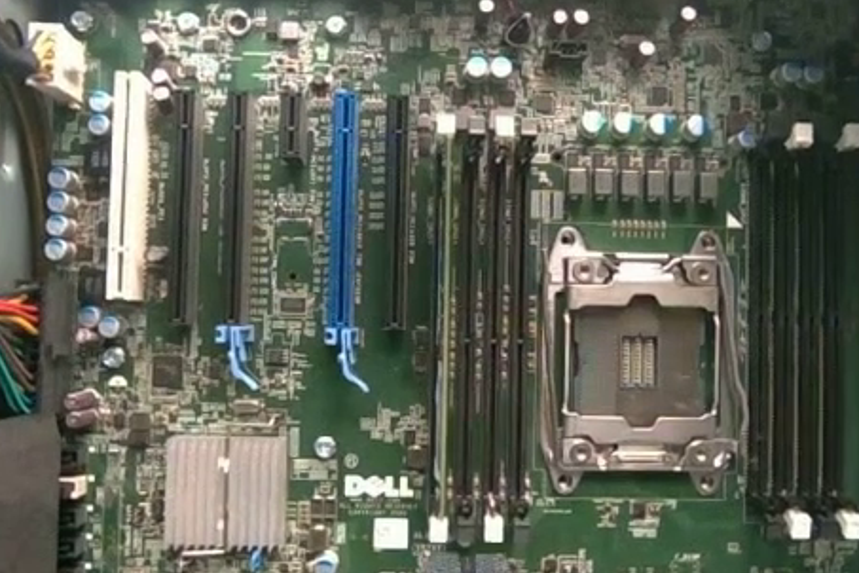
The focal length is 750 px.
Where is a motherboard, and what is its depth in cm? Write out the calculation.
Pixel: (471, 285)
Edges: (80, 329), (858, 329)
Apparent size = 858 - 80 = 778 px
Physical size ≈ 30.6 cm
Depth = focal length * physical size / apparent size = 750 * 30.6 / 778 = 29.5 cm
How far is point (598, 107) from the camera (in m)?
0.300
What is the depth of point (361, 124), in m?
0.298
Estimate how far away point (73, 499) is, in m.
0.286
